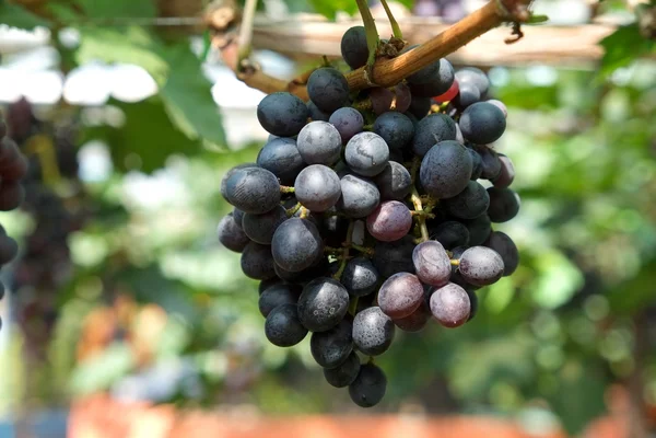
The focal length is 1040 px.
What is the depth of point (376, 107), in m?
0.415
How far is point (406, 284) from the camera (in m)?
0.391
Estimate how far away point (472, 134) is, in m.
0.420
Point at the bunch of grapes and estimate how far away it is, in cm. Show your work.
Pixel: (372, 210)
Endpoints: (313, 355), (447, 62)
Size in the image = √((447 - 313)² + (355 - 62)²) = 322 px
Physical size ≈ 12.5 cm
Depth = focal length × physical size / size in the image = 1040 × 12.5 / 322 = 40.4 cm
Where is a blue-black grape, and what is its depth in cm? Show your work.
Pixel: (445, 170)
Endpoints: (432, 196), (458, 142)
Size in the image = √((458 - 432)² + (196 - 142)²) = 60 px
Physical size ≈ 2.2 cm
Depth = focal length × physical size / size in the image = 1040 × 2.2 / 60 = 38.1 cm
